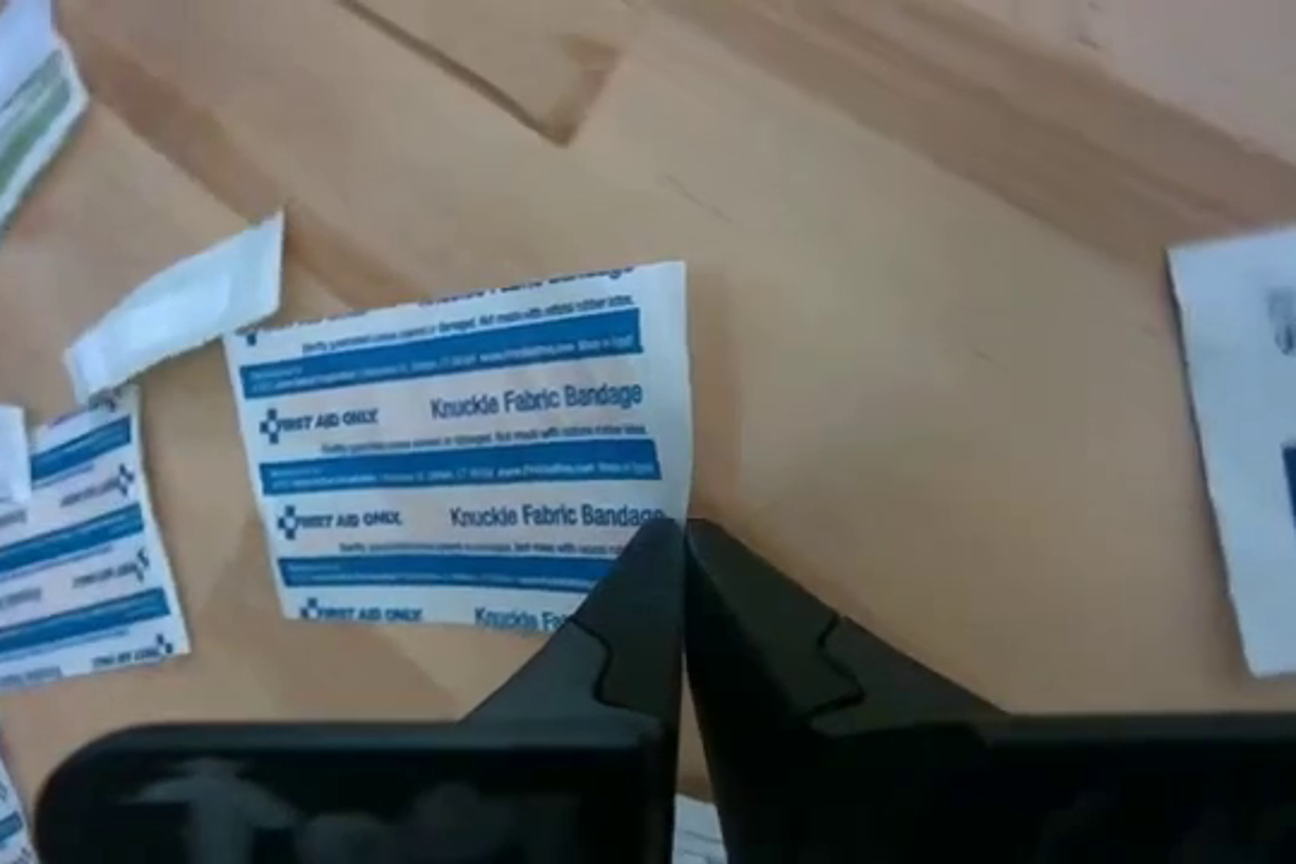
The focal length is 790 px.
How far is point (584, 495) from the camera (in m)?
0.122
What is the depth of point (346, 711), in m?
0.142
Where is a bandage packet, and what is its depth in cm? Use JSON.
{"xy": [462, 483], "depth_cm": 13.1}
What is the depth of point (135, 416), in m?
0.160
